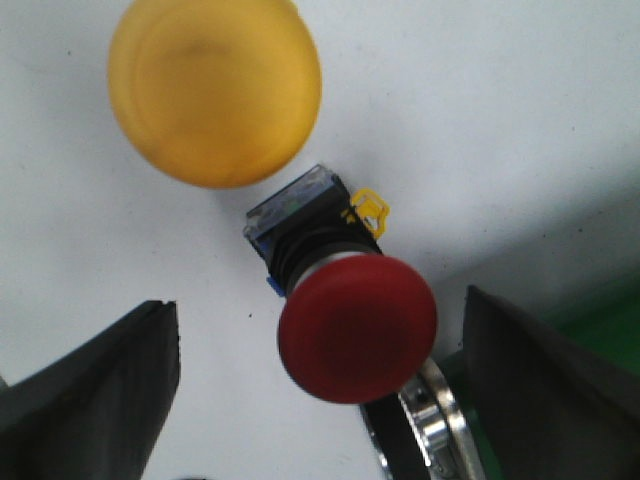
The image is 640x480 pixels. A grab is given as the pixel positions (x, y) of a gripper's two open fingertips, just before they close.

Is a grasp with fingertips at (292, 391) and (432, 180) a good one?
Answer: Yes

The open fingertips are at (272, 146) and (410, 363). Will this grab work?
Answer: Yes

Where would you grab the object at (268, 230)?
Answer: [[233, 329], [428, 228]]

